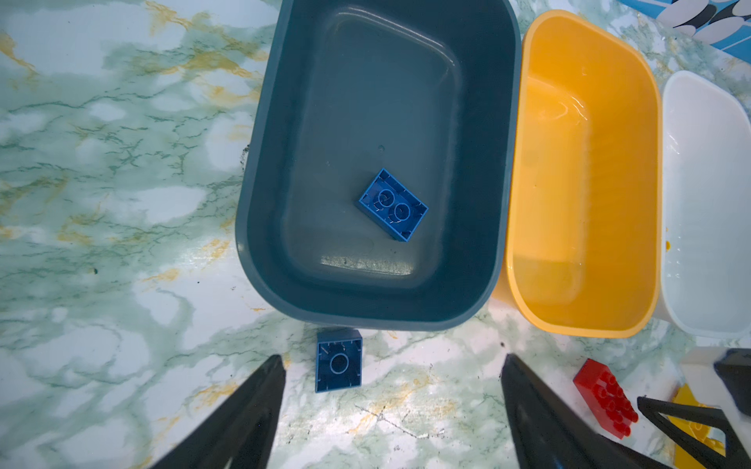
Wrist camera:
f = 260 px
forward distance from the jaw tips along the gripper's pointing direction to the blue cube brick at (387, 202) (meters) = 0.13
